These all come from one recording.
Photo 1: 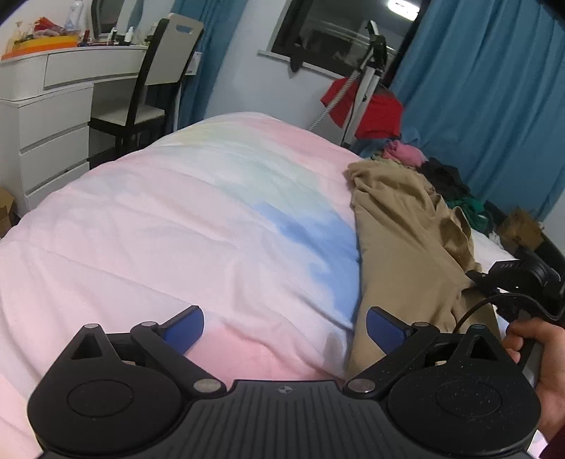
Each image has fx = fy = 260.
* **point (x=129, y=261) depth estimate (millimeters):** 170
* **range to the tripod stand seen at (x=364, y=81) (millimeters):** 840
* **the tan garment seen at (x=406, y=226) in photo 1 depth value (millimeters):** 324
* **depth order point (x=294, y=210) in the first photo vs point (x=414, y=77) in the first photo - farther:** point (x=414, y=77) in the first photo
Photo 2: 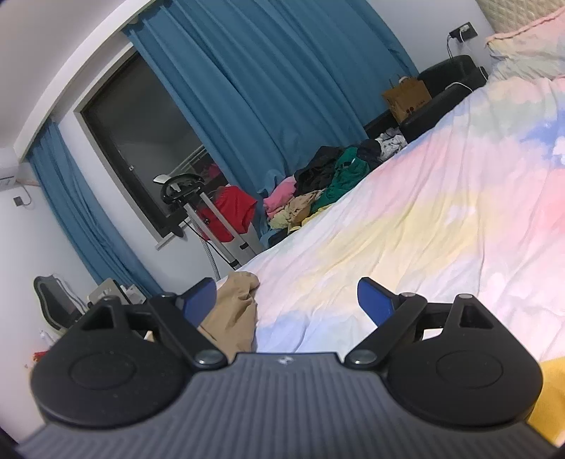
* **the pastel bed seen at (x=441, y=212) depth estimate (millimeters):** 383
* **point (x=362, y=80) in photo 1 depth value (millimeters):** 844
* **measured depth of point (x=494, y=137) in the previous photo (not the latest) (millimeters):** 1146
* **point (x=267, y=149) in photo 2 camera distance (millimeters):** 1618
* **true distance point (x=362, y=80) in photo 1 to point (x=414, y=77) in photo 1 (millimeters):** 569
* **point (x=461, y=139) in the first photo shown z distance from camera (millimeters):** 1245
